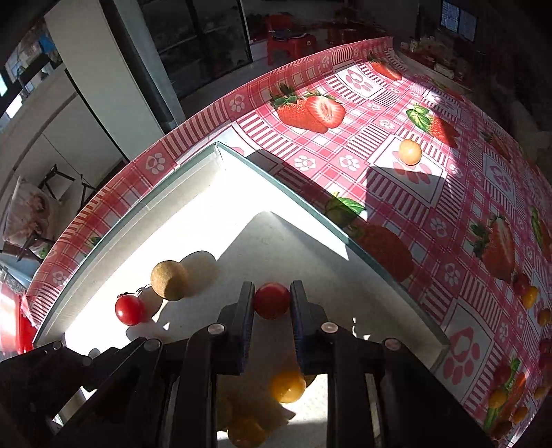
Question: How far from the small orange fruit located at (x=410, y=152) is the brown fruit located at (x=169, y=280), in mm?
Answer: 217 mm

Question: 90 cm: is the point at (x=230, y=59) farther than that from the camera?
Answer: yes

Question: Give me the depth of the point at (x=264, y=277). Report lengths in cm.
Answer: 13.2 cm

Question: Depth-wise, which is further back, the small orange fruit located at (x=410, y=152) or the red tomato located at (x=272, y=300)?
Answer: the small orange fruit

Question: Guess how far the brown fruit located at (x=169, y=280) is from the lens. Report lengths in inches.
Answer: 4.5 in

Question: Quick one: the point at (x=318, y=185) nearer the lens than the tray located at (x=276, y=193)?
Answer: no

